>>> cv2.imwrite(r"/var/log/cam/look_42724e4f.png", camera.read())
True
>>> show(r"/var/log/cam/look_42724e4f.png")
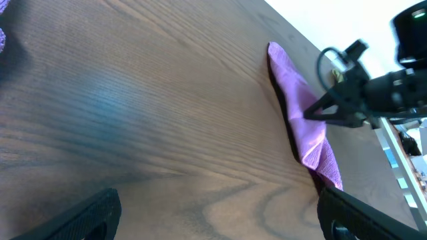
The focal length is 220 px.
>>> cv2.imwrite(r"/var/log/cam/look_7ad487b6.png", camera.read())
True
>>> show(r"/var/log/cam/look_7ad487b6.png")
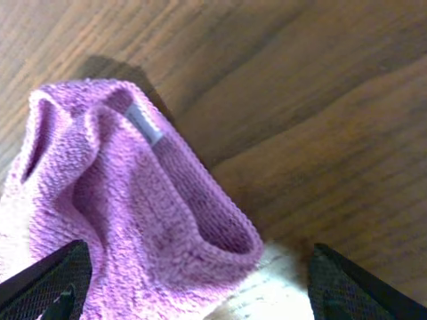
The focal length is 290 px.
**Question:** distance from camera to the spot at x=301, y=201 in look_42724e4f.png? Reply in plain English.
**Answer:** From the lens, the spot at x=301, y=201 in look_42724e4f.png is about 33.8 centimeters away.

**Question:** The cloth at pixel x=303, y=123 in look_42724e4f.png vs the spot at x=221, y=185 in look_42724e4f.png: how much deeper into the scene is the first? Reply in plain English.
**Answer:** Relative to the spot at x=221, y=185 in look_42724e4f.png, the cloth at pixel x=303, y=123 in look_42724e4f.png is further back by 13.6 centimeters.

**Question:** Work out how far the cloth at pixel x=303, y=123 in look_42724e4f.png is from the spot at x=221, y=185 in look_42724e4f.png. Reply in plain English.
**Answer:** From the cloth at pixel x=303, y=123 in look_42724e4f.png to the spot at x=221, y=185 in look_42724e4f.png it is 21.4 centimeters.

